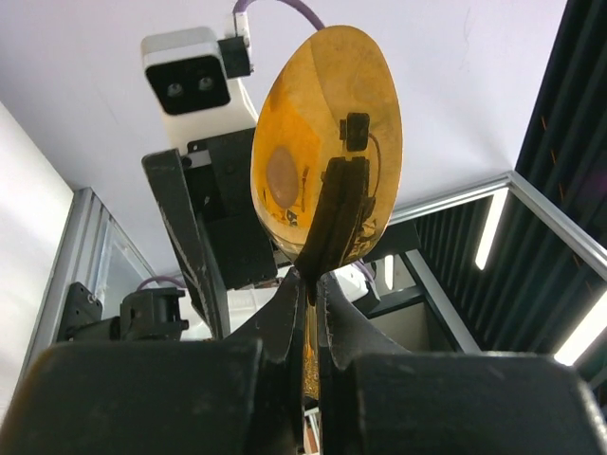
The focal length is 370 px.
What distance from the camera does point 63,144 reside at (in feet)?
1.998

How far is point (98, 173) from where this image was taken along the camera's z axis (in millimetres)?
665

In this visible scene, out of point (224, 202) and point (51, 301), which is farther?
point (51, 301)

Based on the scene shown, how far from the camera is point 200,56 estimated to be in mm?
199

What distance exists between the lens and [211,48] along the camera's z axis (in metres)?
0.200

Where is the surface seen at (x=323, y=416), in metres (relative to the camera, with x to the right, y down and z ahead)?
(0.003, 0.031, 0.060)

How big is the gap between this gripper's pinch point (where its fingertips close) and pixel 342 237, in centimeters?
4.2

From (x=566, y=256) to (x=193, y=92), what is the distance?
2.973 meters

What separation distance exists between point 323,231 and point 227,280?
15.5 cm

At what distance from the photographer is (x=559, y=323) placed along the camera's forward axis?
8.953 ft

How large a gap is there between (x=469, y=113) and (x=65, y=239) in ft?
2.756

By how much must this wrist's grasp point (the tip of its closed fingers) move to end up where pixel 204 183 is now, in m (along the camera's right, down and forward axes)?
(-0.068, -0.048, 0.088)

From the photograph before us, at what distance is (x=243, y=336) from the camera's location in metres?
0.079

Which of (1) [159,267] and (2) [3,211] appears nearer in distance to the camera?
(2) [3,211]

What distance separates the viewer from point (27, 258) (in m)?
0.461

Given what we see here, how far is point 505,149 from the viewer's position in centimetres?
96.6

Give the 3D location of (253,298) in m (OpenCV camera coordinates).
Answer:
(-0.078, 0.099, 0.527)

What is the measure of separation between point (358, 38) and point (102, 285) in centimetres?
64.7

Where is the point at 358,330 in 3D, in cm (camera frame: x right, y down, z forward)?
(1.2, 2.3, 8.4)

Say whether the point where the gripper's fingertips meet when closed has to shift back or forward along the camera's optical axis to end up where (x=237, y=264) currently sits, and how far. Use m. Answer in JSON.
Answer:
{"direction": "forward", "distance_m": 0.101}

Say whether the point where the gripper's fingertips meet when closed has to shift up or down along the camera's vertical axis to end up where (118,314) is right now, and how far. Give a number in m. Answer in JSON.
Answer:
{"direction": "down", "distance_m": 0.132}

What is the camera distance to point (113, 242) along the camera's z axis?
710 millimetres

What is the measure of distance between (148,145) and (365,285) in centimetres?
45.0

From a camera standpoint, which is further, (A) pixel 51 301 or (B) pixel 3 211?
(A) pixel 51 301

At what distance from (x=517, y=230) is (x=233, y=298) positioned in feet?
9.146

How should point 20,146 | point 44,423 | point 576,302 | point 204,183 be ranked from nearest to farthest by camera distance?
point 44,423
point 204,183
point 20,146
point 576,302

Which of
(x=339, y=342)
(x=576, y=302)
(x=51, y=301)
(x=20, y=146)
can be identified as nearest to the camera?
(x=339, y=342)
